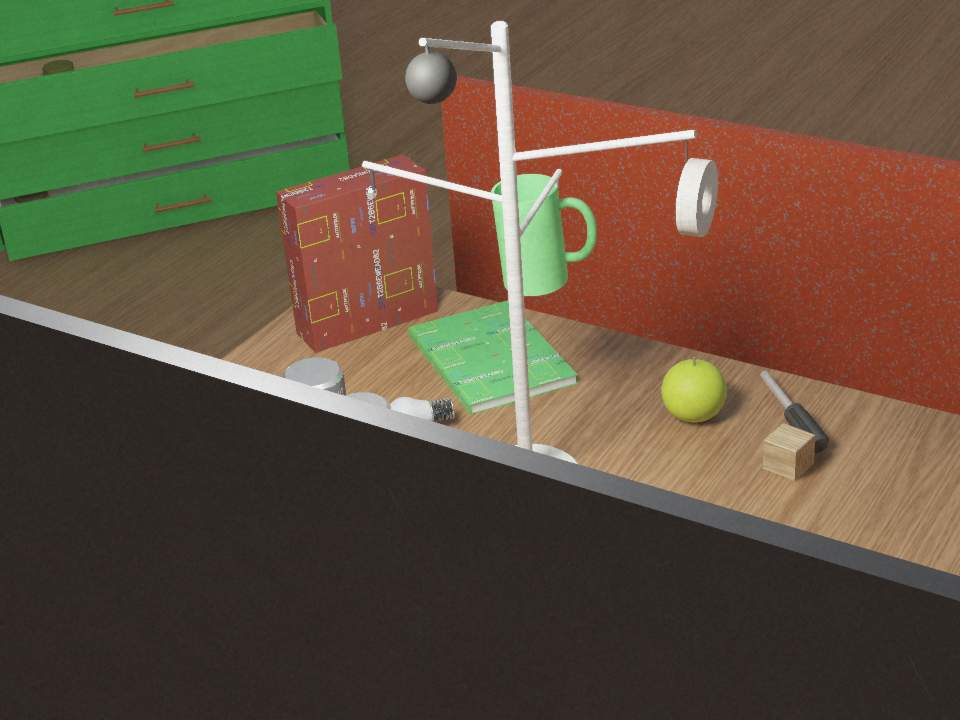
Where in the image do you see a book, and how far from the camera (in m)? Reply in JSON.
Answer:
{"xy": [486, 357], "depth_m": 1.930}

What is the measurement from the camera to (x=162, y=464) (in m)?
1.177

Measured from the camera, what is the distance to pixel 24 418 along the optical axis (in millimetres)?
1244

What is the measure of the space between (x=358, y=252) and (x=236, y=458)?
853 millimetres

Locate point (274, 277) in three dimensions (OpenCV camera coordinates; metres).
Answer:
(-0.449, -0.180, 3.515)

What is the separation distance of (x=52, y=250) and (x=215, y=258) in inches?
14.96

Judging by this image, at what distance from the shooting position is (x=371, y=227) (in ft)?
6.397

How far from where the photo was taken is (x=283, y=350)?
2001 mm

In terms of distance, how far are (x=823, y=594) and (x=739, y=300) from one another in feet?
4.379

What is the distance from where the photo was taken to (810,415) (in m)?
1.777

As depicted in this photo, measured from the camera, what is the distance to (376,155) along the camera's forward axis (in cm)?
402.6

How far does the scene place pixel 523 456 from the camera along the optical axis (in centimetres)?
99.3

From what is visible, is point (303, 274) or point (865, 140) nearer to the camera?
point (303, 274)

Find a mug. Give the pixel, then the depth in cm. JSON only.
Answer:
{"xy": [542, 235], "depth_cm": 167.2}

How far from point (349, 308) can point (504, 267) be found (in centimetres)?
33.5

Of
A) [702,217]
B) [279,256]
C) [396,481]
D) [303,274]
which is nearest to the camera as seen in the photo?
[396,481]

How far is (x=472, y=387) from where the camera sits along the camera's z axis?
1.876m

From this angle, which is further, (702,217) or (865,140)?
(865,140)

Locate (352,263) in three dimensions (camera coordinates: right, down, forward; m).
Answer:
(-0.155, -0.118, 1.959)
